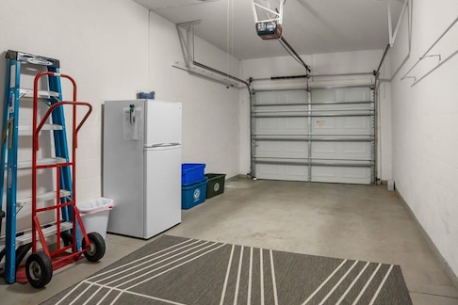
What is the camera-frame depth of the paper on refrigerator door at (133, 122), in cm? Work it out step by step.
Opposite edges: (133, 104), (133, 140)
Physical span across the line of sight ≈ 40.6 cm
Span in pixels = 140 − 104 = 36 px
Focal length ≈ 270 px
Depth = focal length × physical span / span in pixels = 270 × 40.6 / 36 = 304.5 cm
